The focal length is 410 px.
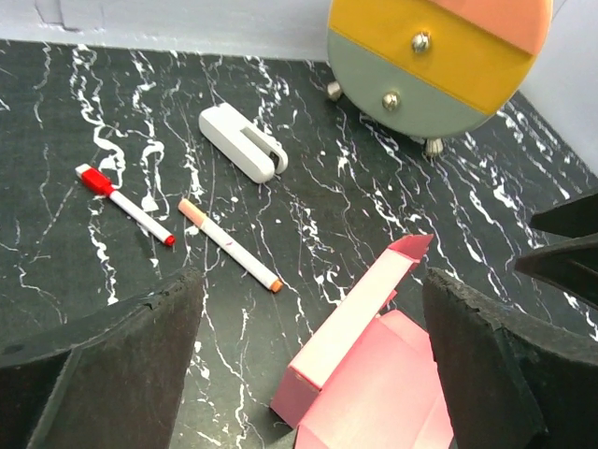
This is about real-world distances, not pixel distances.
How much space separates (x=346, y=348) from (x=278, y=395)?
6.2cm

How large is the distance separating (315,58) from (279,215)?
0.324 m

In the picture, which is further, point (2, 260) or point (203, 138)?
point (203, 138)

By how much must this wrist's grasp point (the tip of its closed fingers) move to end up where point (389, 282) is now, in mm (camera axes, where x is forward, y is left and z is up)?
(137, -60, -23)

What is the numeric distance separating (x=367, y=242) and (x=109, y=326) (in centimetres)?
34.8

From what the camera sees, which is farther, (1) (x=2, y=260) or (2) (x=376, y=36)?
(2) (x=376, y=36)

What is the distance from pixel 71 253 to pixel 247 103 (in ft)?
0.902

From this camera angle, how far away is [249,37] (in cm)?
57.4

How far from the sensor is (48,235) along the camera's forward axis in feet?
1.103

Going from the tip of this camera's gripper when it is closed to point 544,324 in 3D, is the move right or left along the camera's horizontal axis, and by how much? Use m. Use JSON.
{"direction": "right", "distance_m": 0.052}

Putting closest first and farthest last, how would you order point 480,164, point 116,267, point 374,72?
point 116,267, point 374,72, point 480,164

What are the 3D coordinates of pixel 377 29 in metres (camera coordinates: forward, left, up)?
(0.450, -0.089, 0.219)

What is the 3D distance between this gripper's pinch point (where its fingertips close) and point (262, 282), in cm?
21.2

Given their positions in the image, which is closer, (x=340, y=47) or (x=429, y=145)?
(x=340, y=47)

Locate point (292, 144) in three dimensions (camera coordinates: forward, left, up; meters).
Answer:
(0.483, 0.007, 0.095)

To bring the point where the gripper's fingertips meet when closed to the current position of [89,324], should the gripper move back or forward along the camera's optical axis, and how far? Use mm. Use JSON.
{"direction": "back", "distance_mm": 55}

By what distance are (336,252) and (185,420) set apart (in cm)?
20.0

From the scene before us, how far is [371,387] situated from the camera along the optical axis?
1.067 feet

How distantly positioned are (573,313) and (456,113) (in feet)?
0.864

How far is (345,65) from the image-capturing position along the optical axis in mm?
497

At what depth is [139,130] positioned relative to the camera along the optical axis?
1.422 feet

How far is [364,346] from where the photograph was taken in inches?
13.65

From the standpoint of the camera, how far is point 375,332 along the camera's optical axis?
357 millimetres

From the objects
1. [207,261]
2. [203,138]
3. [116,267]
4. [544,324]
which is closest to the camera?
[544,324]

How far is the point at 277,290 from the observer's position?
1.163 ft

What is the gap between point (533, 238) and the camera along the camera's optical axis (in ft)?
1.623

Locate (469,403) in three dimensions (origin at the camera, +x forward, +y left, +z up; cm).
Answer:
(10.1, -4.4, -4.6)
